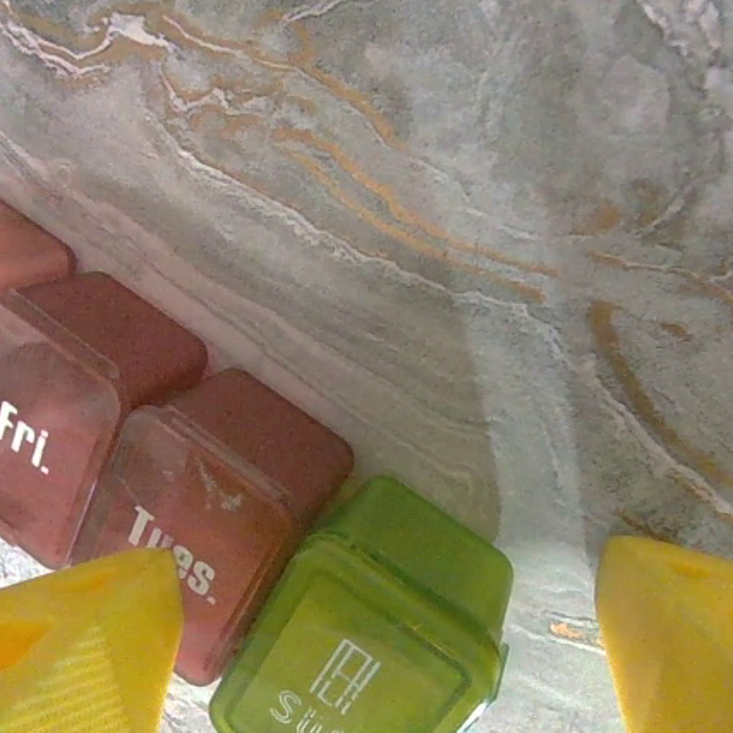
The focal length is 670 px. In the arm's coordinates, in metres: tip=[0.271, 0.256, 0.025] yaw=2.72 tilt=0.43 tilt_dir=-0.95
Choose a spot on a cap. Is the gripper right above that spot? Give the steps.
Cap: pixel (60, 356)
Going straight down, the gripper lands at: (389, 575)
Gap right in the picture: about -0.044 m
Gap up in the picture: about 0.031 m
Picture right, in the arm's axes = (cos(yaw), sin(yaw)) = (cos(2.72), sin(2.72)) = (-0.912, 0.409)
Picture up, in the arm's axes = (-sin(yaw), cos(yaw)) = (-0.409, -0.912)
Move = gap right * picture right + gap up * picture up = -0.044 * (-0.912, 0.409) + 0.031 * (-0.409, -0.912) = (0.027, -0.046) m
Goal = tip + move = (0.271, 0.256) + (0.027, -0.046) = (0.298, 0.210) m
Length of the move = sqrt(0.027^2 + (-0.046)^2) = 0.053 m
Lined up (within 0.02 m)? 0.053 >= 0.02, so no
